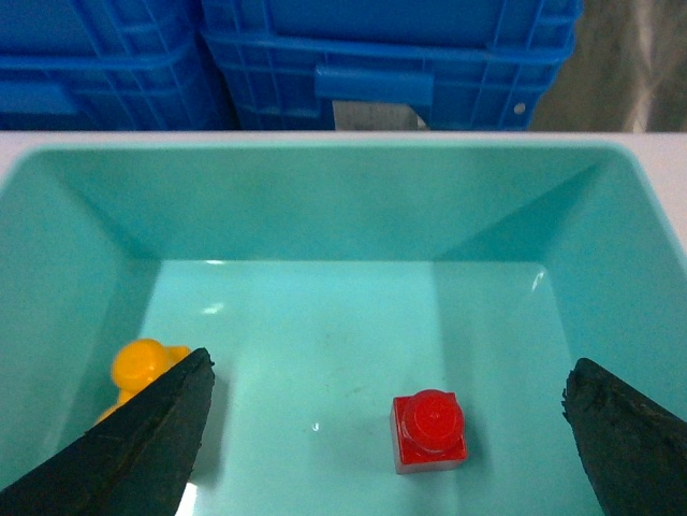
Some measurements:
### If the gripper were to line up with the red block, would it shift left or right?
right

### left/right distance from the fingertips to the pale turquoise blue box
left by 1.0 inches

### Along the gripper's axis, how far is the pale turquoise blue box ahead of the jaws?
about 6.2 inches

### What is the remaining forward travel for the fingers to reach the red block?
about 1.8 inches

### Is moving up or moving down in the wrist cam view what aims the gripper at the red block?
down

